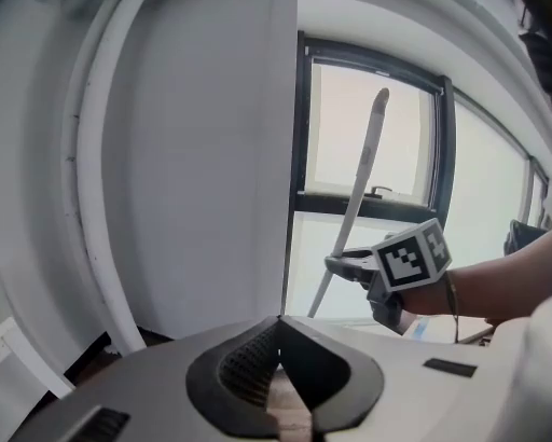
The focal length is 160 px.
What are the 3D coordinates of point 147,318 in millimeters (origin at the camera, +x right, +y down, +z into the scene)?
(-792, 588, 736)

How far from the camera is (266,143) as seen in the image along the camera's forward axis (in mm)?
482

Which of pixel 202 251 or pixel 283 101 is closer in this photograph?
pixel 283 101

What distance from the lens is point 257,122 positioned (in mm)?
469

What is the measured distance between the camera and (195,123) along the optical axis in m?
0.486

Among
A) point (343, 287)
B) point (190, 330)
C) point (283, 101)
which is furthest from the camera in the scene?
point (343, 287)

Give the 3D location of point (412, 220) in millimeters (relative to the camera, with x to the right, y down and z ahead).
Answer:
(787, -14, 784)

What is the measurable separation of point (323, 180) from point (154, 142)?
0.796 m

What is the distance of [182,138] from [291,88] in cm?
40.1

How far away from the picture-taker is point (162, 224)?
1.924ft

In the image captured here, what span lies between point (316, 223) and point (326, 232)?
75mm

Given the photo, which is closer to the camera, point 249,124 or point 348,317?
point 249,124

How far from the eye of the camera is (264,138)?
479 mm

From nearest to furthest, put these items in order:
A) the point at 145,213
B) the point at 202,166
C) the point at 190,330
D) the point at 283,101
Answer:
the point at 283,101 → the point at 202,166 → the point at 145,213 → the point at 190,330

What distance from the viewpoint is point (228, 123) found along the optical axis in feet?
1.569

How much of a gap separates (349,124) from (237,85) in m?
0.602

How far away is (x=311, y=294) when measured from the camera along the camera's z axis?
0.974 metres

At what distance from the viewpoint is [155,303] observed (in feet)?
2.277

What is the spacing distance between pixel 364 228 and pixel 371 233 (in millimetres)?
56

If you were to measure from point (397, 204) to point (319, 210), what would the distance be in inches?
17.60

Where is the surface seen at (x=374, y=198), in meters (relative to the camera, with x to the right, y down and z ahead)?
(0.526, -0.123, 0.795)

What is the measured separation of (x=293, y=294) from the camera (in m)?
0.983

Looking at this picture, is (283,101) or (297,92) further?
(297,92)
